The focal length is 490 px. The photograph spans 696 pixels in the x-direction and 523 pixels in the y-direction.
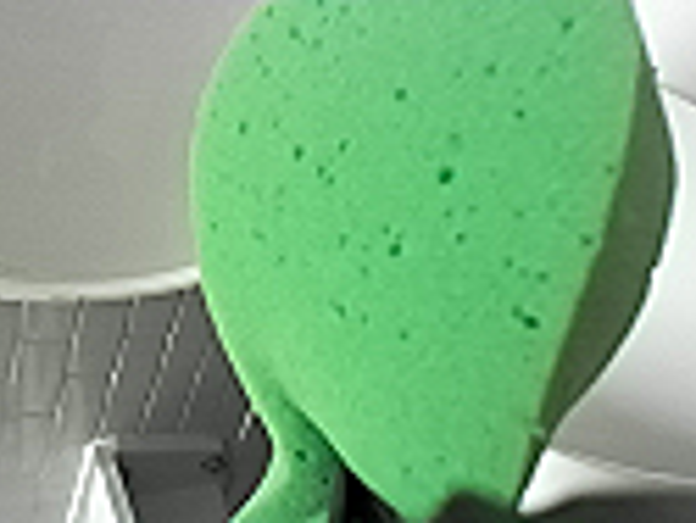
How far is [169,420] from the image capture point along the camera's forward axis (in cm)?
95.8

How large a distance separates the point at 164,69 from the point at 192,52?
0.088 feet

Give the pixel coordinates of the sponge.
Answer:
[414, 242]

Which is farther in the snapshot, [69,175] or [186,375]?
[186,375]

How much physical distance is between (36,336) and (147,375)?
21.7cm

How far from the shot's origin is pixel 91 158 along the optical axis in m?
0.388

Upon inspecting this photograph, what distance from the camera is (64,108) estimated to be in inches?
14.51

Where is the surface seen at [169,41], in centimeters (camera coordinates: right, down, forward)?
(-14.4, -17.7, 38.2)

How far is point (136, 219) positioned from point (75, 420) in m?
0.597

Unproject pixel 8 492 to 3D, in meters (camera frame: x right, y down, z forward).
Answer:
(-0.606, 0.413, 0.814)

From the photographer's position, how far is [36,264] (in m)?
0.392

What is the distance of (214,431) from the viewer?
3.455ft

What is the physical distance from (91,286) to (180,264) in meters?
0.080

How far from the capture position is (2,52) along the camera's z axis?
341 mm

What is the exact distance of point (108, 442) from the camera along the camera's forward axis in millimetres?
885

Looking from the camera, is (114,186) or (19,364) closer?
(114,186)

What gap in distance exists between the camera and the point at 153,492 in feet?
3.207

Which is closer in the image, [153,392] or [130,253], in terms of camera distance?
[130,253]
